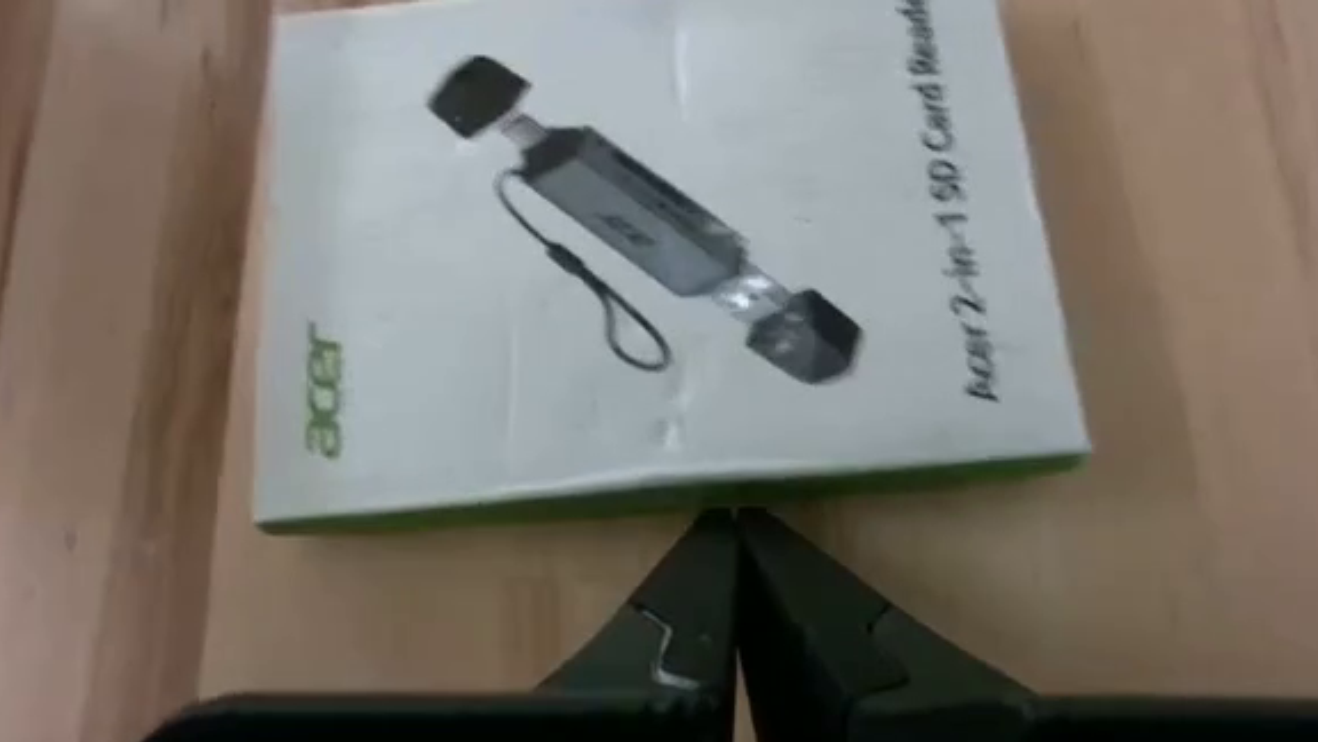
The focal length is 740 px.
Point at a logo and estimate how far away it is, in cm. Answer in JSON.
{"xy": [326, 356], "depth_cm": 10.5}
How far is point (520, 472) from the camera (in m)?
0.099
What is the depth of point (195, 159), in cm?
13.4
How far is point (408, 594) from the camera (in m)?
0.114
